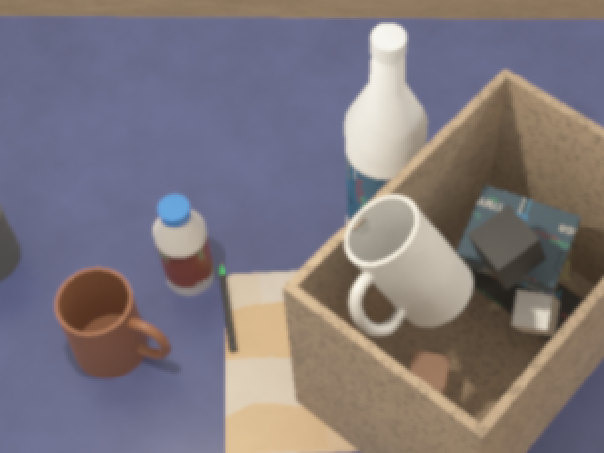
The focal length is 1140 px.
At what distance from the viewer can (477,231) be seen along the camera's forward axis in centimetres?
99.9

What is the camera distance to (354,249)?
3.090 ft

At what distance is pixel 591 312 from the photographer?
2.960ft

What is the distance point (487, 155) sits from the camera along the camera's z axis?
43.58 inches

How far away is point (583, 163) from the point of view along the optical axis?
102.9cm

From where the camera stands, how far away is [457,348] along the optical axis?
1.119 metres

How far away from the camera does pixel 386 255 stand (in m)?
0.980

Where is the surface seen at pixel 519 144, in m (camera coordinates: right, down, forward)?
(0.208, -0.078, 1.078)

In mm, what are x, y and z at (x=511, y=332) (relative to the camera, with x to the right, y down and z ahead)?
(209, 106, 1125)

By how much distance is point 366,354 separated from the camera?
0.886 meters

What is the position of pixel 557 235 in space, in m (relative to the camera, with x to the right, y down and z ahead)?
(0.235, 0.008, 1.036)

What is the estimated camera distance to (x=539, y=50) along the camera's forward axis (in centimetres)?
132.9
